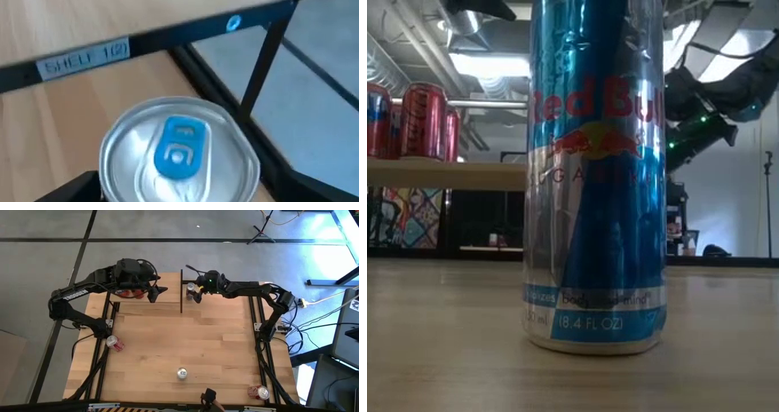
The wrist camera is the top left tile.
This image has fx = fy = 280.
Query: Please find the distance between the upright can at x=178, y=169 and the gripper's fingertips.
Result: ~0.02 m.
